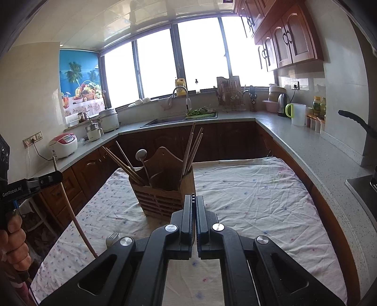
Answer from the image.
<question>What's the distance from my viewpoint to the spoon at (140, 154)?
a: 20.1cm
b: 38.6cm
c: 10.5cm
d: 74.1cm</question>
<answer>b</answer>
<question>So which is further, point (99, 88) or the holder at (165, 195)?
a: the holder at (165, 195)
b: point (99, 88)</question>
<answer>b</answer>
<question>What's the depth of the flower-print cloth at (247, 200) in this frame?
a: 55.8cm
b: 38.9cm</question>
<answer>b</answer>
<question>So how far away from us is point (172, 83) in this picture?
a: 41.5cm
b: 87.6cm
c: 184.8cm</question>
<answer>c</answer>
<question>what depth is point (266, 118) at
a: 59.1cm
b: 112.1cm</question>
<answer>b</answer>
